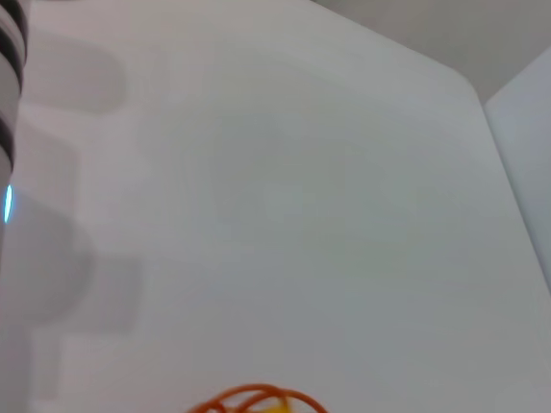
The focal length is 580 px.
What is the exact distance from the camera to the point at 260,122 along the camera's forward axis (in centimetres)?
41.8

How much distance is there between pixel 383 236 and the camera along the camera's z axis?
41.3 cm

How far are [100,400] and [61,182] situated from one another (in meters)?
0.117

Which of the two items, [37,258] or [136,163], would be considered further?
[136,163]

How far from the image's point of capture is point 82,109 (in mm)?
346

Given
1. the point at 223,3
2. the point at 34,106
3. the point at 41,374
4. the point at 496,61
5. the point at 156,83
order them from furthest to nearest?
1. the point at 496,61
2. the point at 223,3
3. the point at 156,83
4. the point at 34,106
5. the point at 41,374

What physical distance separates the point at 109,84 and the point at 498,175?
36.1 cm

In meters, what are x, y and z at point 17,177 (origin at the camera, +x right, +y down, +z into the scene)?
(-0.131, -0.015, 0.302)

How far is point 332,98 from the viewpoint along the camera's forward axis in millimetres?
478

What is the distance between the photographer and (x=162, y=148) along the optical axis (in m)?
0.360

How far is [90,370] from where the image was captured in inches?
10.48

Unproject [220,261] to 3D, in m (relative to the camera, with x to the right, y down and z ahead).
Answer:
(-0.031, 0.032, 0.333)

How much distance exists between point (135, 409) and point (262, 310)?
89mm

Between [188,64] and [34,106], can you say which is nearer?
[34,106]

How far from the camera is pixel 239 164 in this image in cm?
38.4

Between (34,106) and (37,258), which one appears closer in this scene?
(37,258)

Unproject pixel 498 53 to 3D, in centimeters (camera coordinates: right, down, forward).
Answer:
(31.6, -21.7, 82.3)

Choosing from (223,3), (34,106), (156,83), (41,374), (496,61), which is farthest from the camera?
(496,61)

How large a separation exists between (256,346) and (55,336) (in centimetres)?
10.1

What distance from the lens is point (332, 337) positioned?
34.1cm

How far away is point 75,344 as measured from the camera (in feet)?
0.883

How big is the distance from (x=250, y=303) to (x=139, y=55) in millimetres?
187

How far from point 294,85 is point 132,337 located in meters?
0.255
